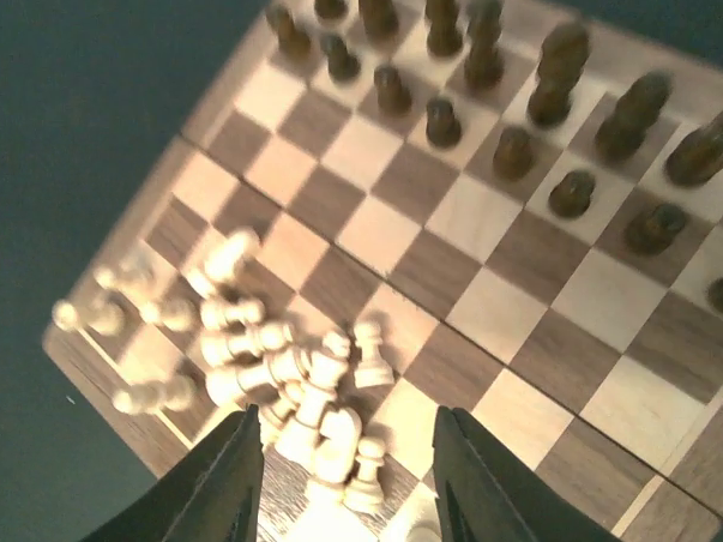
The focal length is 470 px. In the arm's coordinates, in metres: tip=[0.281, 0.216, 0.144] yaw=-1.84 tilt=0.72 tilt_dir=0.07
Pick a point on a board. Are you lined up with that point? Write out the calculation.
Board: pixel (577, 345)
Going straight down, the gripper lands at: (419, 402)
Offset right in the picture ≈ 0.063 m
Offset up in the picture ≈ 0.021 m
Picture right, in the arm's axes = (cos(yaw), sin(yaw)) = (cos(-1.84), sin(-1.84)) = (-0.266, -0.964)
Picture up, in the arm's axes = (-sin(yaw), cos(yaw)) = (0.964, -0.266)
Move = offset right × picture right + offset up × picture up = 0.063 × (-0.266, -0.964) + 0.021 × (0.964, -0.266) = (0.003, -0.066) m
New position = tip + move = (0.281, 0.216) + (0.003, -0.066) = (0.284, 0.150) m
Distance to move = √(0.003² + (-0.066)²) = 0.066 m
Lined up (within 0.02 m)? 0.066 ≥ 0.02, so no
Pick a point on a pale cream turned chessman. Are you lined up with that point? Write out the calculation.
Pale cream turned chessman: pixel (175, 393)
Going straight down, the gripper lands at: (419, 402)
Offset right in the picture ≈ -0.110 m
Offset up in the picture ≈ 0.003 m
Picture right, in the arm's axes = (cos(yaw), sin(yaw)) = (cos(-1.84), sin(-1.84)) = (-0.266, -0.964)
Picture up, in the arm's axes = (-sin(yaw), cos(yaw)) = (0.964, -0.266)
Move = offset right × picture right + offset up × picture up = -0.110 × (-0.266, -0.964) + 0.003 × (0.964, -0.266) = (0.032, 0.105) m
New position = tip + move = (0.281, 0.216) + (0.032, 0.105) = (0.313, 0.321) m
Distance to move = √(0.032² + 0.105²) = 0.110 m
Lined up (within 0.02 m)? 0.110 ≥ 0.02, so no
